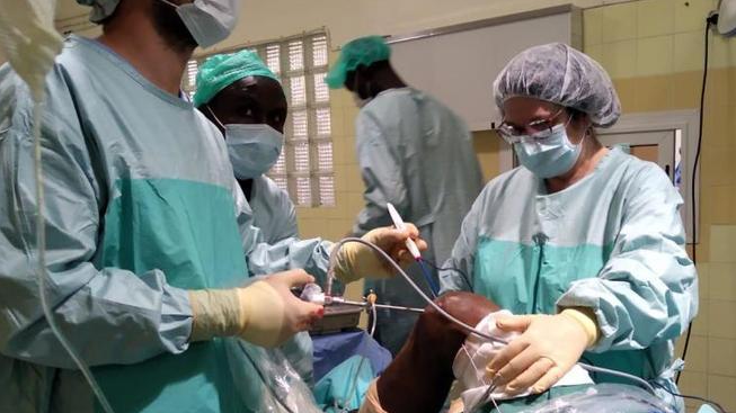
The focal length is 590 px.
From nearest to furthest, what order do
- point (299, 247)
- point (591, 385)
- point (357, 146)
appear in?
point (591, 385)
point (299, 247)
point (357, 146)

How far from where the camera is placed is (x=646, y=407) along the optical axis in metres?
0.95

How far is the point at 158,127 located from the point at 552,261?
2.71 feet

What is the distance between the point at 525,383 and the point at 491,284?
41 cm

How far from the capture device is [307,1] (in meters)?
3.38

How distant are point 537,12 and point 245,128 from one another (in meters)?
1.38

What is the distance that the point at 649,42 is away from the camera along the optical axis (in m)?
2.32

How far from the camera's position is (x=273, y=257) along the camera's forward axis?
134cm

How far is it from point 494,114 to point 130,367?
2081mm

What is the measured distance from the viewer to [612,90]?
137cm

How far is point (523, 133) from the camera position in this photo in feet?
4.40

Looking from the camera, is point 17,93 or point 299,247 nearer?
point 17,93

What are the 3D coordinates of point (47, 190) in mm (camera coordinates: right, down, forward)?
(-386, -19, 742)

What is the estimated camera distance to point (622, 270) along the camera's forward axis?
3.34 ft

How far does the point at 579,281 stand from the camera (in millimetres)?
1020

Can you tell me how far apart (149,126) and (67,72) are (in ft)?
0.40

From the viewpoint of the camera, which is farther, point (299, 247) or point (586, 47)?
point (586, 47)

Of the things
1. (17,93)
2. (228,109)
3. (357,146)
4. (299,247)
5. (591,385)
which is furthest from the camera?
(357,146)

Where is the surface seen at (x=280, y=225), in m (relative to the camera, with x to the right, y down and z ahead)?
(-0.29, 0.06, 1.98)

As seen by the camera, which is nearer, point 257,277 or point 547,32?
point 257,277

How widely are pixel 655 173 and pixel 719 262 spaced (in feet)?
4.40

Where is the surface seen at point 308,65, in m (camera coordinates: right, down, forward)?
(-0.34, -0.82, 3.47)

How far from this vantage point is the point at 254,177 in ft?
6.22
